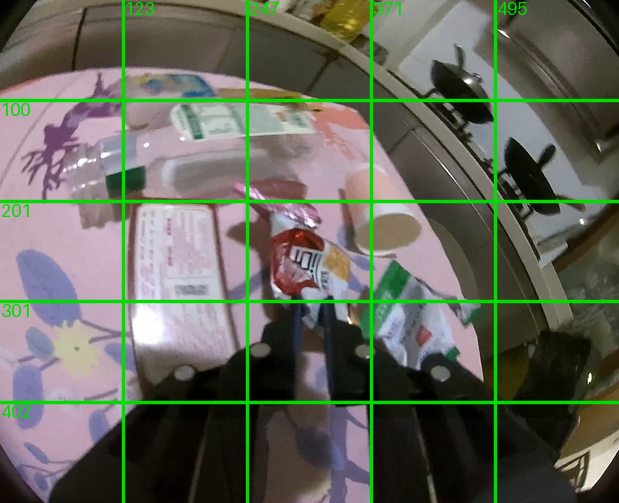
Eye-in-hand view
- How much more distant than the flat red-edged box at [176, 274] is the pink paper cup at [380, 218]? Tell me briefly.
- By about 3.3 in.
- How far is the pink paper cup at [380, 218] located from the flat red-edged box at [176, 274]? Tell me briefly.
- Best guess: 6.4 in.
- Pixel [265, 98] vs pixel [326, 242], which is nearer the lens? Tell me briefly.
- I'd say pixel [326, 242].
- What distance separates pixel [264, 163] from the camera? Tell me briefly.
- Approximately 9.1 in.
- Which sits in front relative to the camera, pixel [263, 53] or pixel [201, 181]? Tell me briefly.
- Pixel [201, 181] is nearer.
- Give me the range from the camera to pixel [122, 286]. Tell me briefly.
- Approximately 4.5 in.
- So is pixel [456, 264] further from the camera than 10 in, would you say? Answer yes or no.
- Yes
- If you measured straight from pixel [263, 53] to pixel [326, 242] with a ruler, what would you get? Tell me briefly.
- approx 25.6 in
